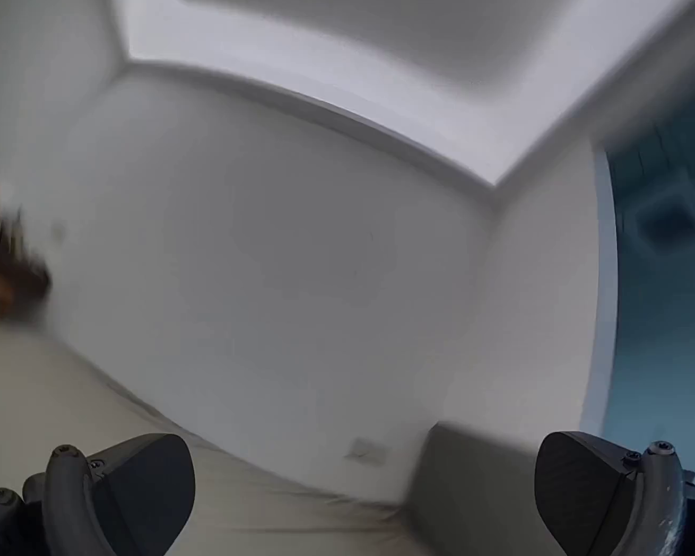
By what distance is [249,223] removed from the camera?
1521 millimetres

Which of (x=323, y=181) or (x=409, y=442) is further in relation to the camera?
(x=323, y=181)

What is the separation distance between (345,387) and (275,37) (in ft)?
6.711

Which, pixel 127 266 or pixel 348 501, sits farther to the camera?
pixel 127 266

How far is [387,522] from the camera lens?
0.923m

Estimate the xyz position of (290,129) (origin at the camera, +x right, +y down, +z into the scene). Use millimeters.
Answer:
(-370, -941, 1747)

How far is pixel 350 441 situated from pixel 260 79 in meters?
2.292

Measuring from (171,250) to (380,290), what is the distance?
3.680 ft

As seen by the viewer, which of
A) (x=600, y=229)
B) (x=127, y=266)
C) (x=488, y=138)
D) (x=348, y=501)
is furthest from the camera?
(x=488, y=138)

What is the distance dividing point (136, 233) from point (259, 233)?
749mm

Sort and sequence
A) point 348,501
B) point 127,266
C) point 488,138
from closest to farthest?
point 348,501
point 127,266
point 488,138

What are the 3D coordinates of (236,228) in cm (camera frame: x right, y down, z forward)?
(-58.1, -25.8, 150.7)

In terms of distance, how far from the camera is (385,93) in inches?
61.90

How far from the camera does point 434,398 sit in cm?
133.9

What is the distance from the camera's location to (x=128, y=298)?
1.330m

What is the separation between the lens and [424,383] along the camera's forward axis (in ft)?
4.453

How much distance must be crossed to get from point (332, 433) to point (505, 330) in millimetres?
900

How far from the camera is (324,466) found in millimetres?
1202

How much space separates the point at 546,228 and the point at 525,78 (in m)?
0.770

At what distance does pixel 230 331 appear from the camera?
4.422ft

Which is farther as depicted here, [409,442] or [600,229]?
[409,442]

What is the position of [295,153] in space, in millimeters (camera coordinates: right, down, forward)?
(-317, -741, 1690)

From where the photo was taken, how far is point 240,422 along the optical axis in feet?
4.023
